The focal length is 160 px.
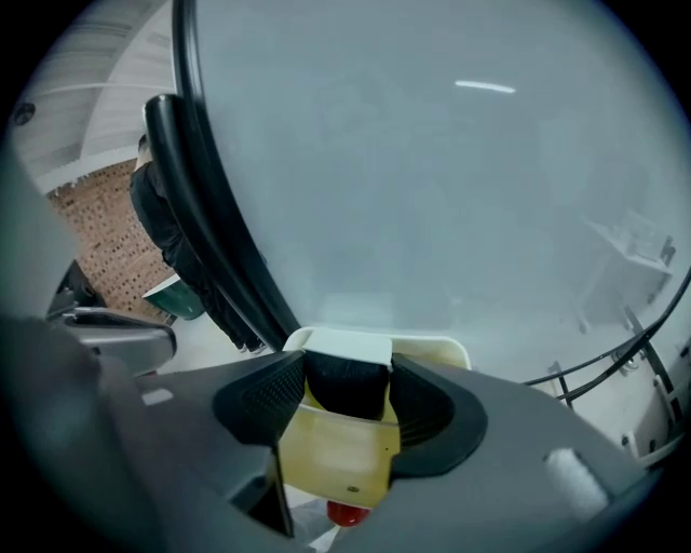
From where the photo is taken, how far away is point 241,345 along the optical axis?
4.401ft

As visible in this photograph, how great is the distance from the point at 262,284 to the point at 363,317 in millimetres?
64

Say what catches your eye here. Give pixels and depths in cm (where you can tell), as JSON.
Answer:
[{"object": "box", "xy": [335, 455]}, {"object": "whiteboard", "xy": [432, 194]}, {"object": "eraser", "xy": [349, 383], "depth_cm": 8.1}]

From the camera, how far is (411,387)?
0.206 feet

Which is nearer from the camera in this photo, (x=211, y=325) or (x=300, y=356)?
(x=300, y=356)

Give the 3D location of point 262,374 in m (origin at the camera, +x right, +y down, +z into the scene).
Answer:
(-0.034, 0.040, 0.055)

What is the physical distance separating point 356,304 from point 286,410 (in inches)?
2.73

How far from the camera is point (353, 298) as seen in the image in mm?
86

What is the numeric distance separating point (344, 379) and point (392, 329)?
0.039m

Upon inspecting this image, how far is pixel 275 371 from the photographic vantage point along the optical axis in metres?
0.062

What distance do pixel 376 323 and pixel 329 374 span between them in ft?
0.131

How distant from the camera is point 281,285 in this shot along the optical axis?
9.2 cm

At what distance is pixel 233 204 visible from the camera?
66 mm

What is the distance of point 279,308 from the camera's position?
4.09 inches

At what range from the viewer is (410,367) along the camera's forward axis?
0.221ft

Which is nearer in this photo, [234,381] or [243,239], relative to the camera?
[234,381]

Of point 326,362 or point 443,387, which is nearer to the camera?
point 443,387

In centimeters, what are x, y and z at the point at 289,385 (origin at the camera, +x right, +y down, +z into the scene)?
(-2.9, 5.7, 7.2)
